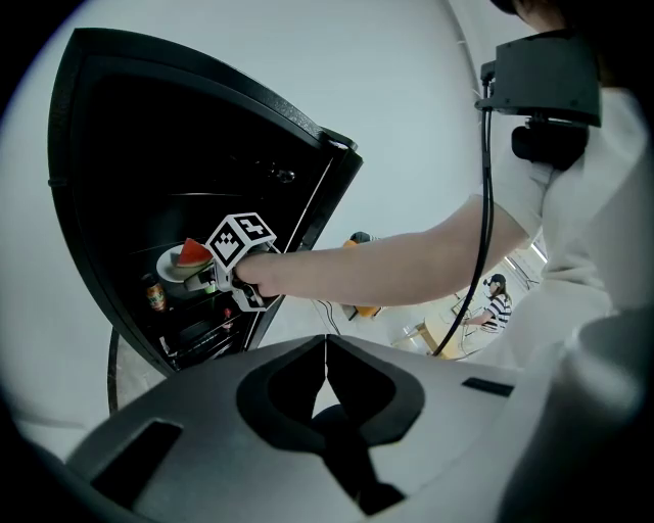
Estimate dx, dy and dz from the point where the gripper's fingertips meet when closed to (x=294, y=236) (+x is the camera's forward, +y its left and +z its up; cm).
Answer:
(23.2, 8.2, 10.9)

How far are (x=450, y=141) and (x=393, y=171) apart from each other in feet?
2.741

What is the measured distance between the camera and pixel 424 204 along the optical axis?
1655 millimetres

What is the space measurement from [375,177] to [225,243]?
1.198 meters

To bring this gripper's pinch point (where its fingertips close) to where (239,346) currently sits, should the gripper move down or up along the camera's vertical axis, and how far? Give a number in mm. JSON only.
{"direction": "down", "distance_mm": 384}

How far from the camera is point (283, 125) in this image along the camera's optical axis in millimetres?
161

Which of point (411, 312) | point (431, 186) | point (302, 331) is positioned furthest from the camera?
point (411, 312)

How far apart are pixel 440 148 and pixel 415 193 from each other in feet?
1.756

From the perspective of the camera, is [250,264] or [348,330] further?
[348,330]

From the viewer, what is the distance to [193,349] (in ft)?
1.648

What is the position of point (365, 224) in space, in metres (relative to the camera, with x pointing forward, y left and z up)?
(1.443, -0.363, 0.355)

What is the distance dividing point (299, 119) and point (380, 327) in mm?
1761

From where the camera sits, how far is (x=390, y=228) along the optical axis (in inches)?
66.50

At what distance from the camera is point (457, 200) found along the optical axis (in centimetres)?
200.9

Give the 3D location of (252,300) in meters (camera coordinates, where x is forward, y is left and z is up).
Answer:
(0.250, 0.130, -0.070)

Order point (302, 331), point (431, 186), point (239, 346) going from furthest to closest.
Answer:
point (431, 186) > point (302, 331) > point (239, 346)

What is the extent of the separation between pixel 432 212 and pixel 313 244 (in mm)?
2263

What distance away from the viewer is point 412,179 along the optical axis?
4.122 ft

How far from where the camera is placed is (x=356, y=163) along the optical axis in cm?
26.7

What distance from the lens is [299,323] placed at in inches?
43.89

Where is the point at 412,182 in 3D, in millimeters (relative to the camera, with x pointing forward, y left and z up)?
(1293, -820, 764)

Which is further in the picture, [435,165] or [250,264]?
[435,165]

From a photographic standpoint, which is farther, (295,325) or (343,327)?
(343,327)

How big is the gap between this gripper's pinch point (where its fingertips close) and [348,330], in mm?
1348

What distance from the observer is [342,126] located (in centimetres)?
71.9

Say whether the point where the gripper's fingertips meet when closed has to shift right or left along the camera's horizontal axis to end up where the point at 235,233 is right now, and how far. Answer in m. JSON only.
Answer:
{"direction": "left", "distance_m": 0.142}

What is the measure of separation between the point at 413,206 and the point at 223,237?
73.95 inches
